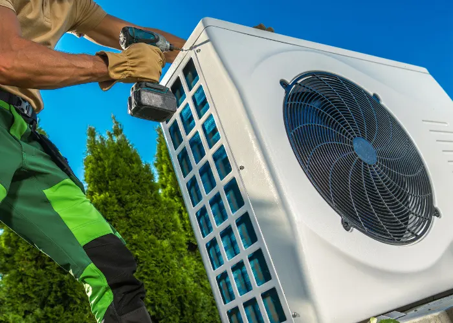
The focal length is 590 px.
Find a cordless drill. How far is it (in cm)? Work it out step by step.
Position in the image: (146, 90)
Endpoints: (141, 29), (155, 121)
Size in pixels = sqrt((155 - 141)**2 + (121 - 29)**2) = 93 px
Real size ~ 21.6 cm
Distance = focal length * real size / size in pixels = 590 * 21.6 / 93 = 137.0 cm
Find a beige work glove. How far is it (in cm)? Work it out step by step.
Position in the image: (133, 64)
Endpoints: (99, 82), (164, 58)
Size in pixels = sqrt((164 - 99)**2 + (82 - 58)**2) = 69 px
Real size ~ 15.9 cm
Distance = focal length * real size / size in pixels = 590 * 15.9 / 69 = 136.0 cm
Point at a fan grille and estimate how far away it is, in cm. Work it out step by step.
Position in the image: (358, 157)
Endpoints: (297, 79), (420, 236)
Size in pixels = sqrt((420 - 297)**2 + (236 - 79)**2) = 199 px
Real size ~ 57.0 cm
Distance = focal length * real size / size in pixels = 590 * 57.0 / 199 = 169.0 cm
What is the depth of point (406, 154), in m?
1.857
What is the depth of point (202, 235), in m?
1.633
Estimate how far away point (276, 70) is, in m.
1.646
